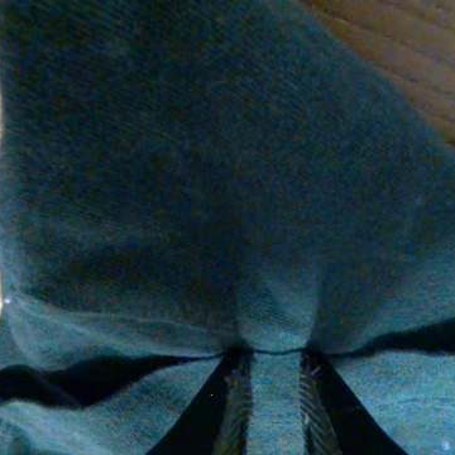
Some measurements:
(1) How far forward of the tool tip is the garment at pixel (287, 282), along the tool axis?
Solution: That'd be 0.005 m.
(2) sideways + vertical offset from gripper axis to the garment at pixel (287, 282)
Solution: Move 0.004 m to the right and 0.022 m up.
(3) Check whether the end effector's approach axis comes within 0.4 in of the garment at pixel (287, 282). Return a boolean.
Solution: False
